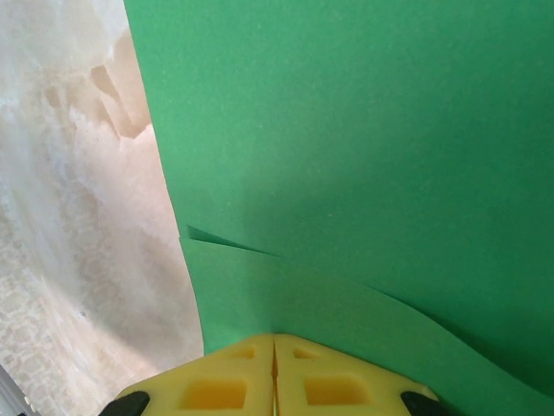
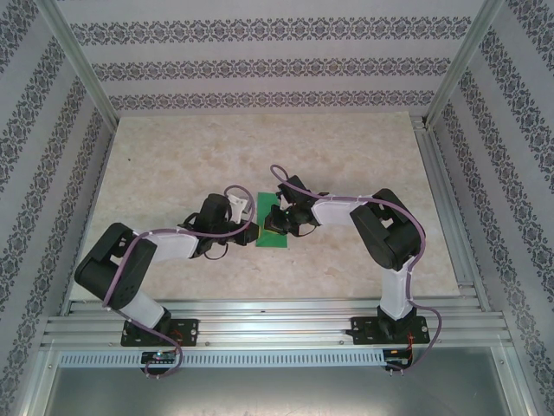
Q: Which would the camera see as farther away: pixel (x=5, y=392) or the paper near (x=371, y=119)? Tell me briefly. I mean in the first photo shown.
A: Probably pixel (x=5, y=392).
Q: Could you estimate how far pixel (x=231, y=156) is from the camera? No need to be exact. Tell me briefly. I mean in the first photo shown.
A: 3 in.
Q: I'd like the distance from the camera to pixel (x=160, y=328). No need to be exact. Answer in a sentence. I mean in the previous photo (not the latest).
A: I'd say 5 in.
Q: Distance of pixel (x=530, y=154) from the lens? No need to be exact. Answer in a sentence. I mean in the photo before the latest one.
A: That's 2 in.
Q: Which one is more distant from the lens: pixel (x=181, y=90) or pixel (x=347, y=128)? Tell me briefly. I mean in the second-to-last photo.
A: Pixel (x=181, y=90), I'd say.
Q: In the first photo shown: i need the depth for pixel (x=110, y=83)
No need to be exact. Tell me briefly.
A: Roughly 4 in.
